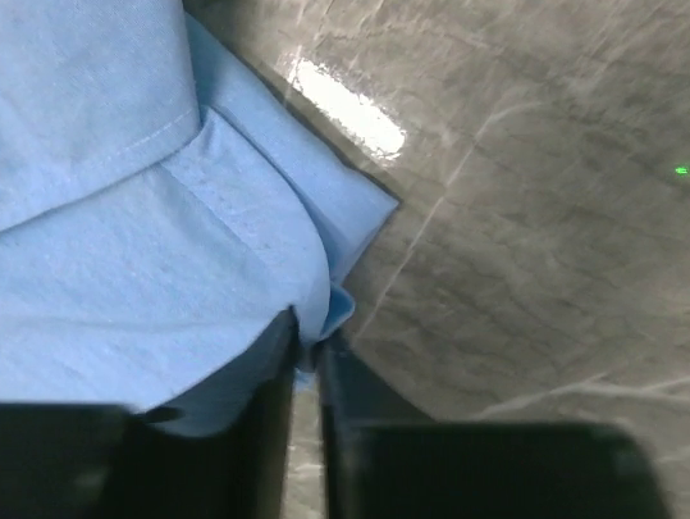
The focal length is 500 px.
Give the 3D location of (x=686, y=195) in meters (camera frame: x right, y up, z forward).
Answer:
(0.073, 0.014, 0.108)

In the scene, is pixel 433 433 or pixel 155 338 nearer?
pixel 433 433

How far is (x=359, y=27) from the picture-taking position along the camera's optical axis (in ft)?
0.379

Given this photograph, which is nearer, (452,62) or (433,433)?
(433,433)

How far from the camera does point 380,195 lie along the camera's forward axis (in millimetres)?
128

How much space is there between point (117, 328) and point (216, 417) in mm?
117

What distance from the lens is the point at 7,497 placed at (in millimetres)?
31

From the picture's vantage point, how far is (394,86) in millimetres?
118

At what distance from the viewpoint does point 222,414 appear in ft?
0.255

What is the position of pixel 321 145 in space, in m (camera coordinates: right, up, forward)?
(-0.006, 0.029, 0.129)

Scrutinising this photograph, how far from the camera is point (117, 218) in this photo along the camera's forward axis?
6.01 inches

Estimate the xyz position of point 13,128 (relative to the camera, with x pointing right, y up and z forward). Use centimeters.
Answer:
(-10.2, 4.0, 15.0)

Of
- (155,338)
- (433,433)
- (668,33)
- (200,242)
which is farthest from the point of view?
(155,338)

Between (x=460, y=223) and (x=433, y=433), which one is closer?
(x=433, y=433)

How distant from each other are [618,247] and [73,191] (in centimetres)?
15.3

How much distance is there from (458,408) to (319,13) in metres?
0.114

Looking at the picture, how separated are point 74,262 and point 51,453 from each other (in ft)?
0.487

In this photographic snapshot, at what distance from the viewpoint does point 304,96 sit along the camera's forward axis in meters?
0.126

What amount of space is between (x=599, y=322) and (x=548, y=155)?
1.73 inches

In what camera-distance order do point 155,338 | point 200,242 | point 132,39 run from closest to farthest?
point 132,39 < point 200,242 < point 155,338

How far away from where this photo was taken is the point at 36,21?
0.129m

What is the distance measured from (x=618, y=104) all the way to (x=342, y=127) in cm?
6.1

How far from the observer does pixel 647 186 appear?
110 millimetres
